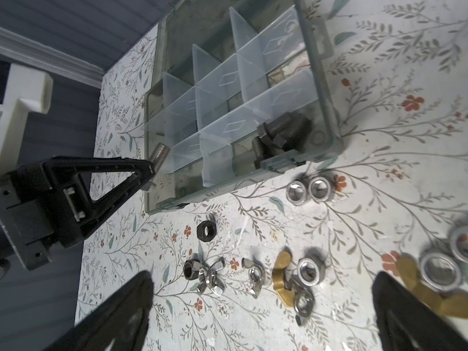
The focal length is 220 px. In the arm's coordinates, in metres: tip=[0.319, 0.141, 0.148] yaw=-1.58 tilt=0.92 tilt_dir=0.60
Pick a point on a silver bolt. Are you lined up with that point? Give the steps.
Silver bolt: at (159, 154)
Where the gripper would land if lowered straight down: (350, 246)
Offset right in the image ≈ -0.166 m
Offset up in the image ≈ 0.086 m
Image right, in the arm's axes = (cos(yaw), sin(yaw)) = (cos(-1.58), sin(-1.58)) = (-0.009, -1.000)
Image up, in the arm's axes = (-sin(yaw), cos(yaw)) = (1.000, -0.009)
Move = offset right · image right + offset up · image up = -0.166 · (-0.009, -1.000) + 0.086 · (1.000, -0.009) = (0.087, 0.165) m
New position = tip + move = (0.319, 0.141) + (0.087, 0.165) = (0.406, 0.306) m
Length of the move = √(0.087² + 0.165²) = 0.187 m
Lined up (within 0.02 m)? 0.187 ≥ 0.02, so no
